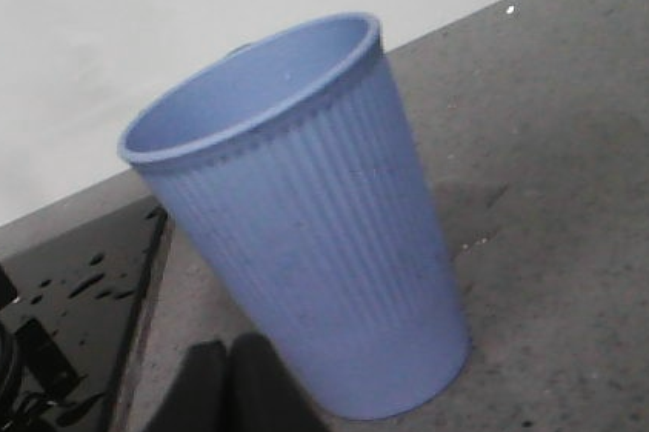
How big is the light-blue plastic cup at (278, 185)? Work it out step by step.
Physical span ≈ 12.7 cm
Edge pixels: (238, 51), (348, 417)
Span in pixels = sqrt((348 - 238)^2 + (417 - 51)^2) = 382 px
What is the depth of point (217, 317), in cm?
34.2
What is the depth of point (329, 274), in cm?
20.7
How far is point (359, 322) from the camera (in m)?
0.22
